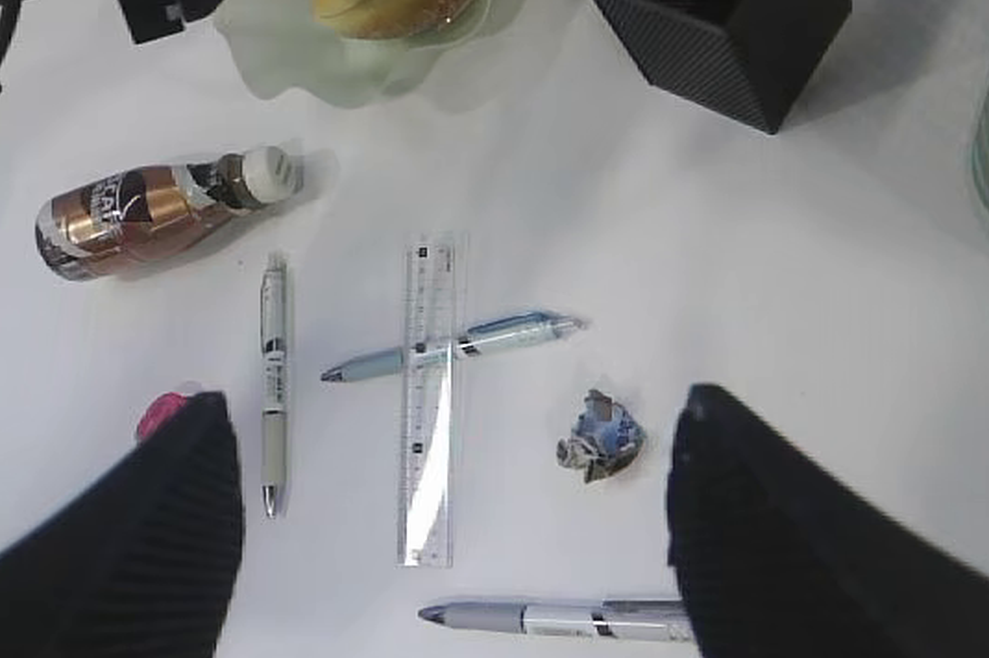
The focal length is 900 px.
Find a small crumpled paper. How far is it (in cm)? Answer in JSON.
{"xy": [605, 431], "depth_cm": 41.1}
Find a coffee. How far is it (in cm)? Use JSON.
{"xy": [156, 215], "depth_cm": 55.2}
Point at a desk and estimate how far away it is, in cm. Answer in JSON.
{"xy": [897, 333], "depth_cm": 37.7}
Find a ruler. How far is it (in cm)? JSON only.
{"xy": [431, 403], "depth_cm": 46.5}
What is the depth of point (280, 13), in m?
0.590
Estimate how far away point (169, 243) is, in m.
0.563
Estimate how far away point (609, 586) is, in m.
0.401
